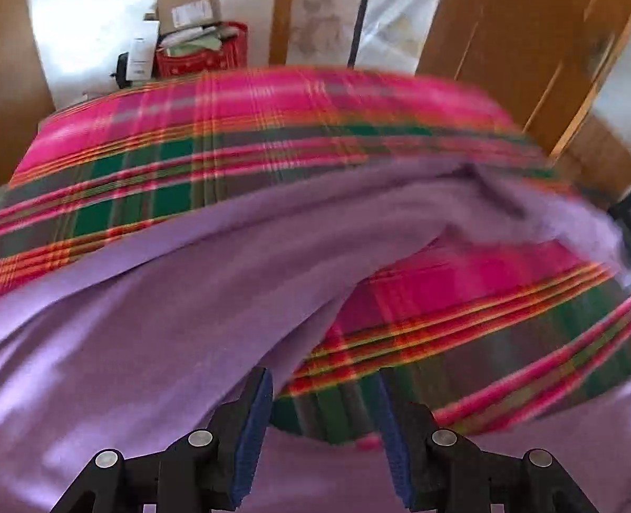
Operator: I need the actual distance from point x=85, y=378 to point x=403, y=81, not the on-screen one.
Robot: 21.9 inches
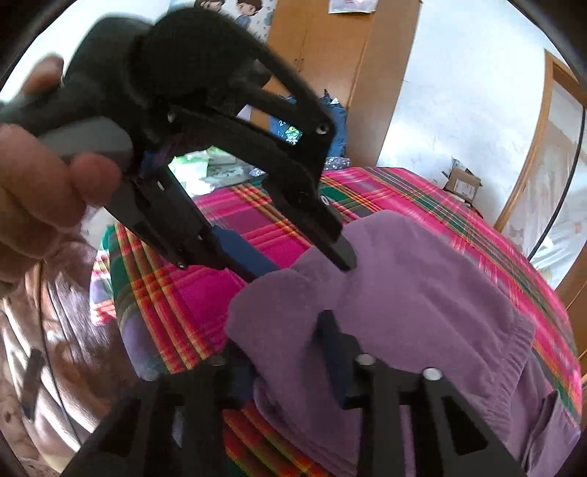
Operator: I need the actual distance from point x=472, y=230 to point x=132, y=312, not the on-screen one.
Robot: 21.1 inches
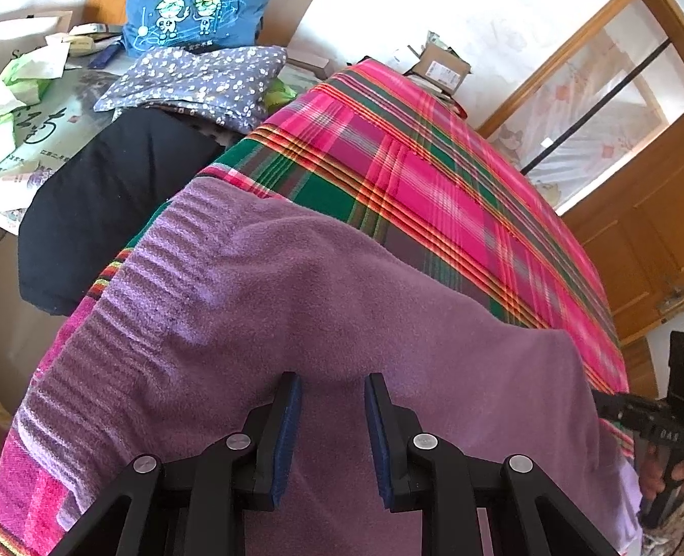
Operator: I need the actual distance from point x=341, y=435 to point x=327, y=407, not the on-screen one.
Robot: 0.5 inches
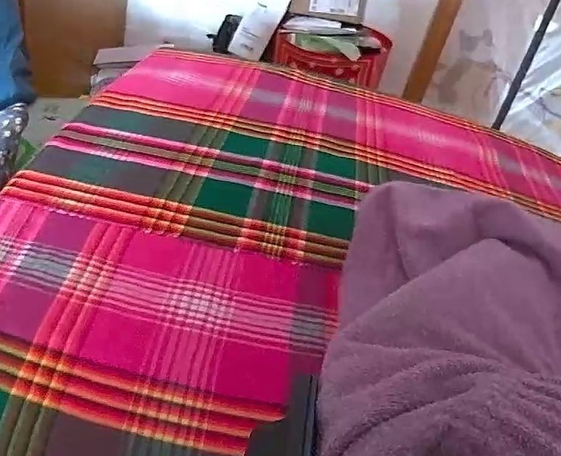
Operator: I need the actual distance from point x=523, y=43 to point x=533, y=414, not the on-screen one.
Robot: 67.5 inches
